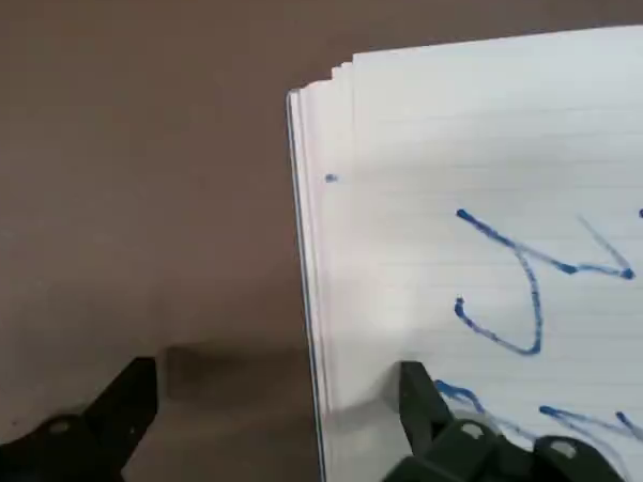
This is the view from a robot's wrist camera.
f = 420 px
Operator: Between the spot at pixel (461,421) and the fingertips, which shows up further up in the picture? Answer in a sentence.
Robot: The fingertips are further up in the picture.
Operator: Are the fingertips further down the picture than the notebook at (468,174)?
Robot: Yes.
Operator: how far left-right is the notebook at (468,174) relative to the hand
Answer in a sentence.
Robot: The lateral offset of the notebook at (468,174) from the gripper fingertips is 6.3 cm to the right.
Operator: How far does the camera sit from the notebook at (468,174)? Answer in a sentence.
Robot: From the lens, the notebook at (468,174) is about 13.7 cm away.
